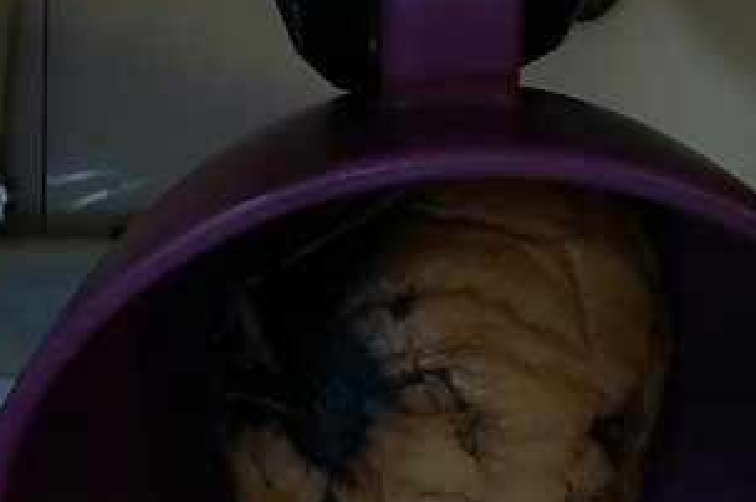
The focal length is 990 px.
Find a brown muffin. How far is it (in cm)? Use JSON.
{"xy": [451, 361], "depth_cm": 10.2}
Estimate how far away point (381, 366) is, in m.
0.104
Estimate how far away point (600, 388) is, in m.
0.107
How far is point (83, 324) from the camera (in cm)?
8.3
